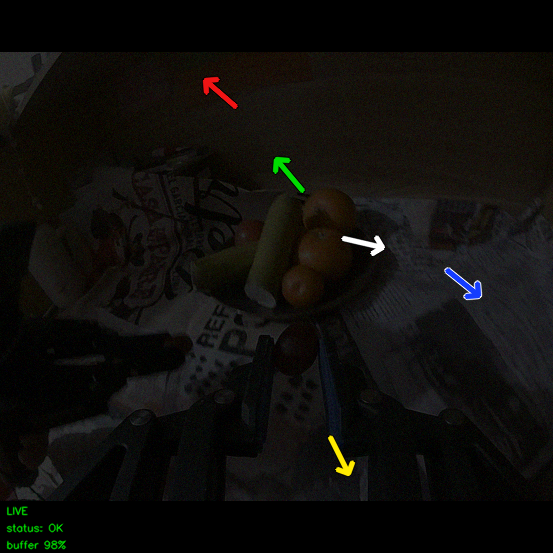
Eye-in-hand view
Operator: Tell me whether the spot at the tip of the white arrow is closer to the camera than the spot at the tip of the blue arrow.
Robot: Nope
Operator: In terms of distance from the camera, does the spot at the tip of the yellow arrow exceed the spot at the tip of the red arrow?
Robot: Nope
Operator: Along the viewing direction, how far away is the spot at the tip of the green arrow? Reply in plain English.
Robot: The spot at the tip of the green arrow has a depth from the camera of 38.5 cm.
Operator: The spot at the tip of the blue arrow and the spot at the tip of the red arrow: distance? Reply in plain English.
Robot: The spot at the tip of the blue arrow and the spot at the tip of the red arrow are 45.9 cm apart.
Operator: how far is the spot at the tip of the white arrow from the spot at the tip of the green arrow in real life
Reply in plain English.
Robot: The vector from the spot at the tip of the green arrow to the spot at the tip of the white arrow has a length of 20.4 cm.
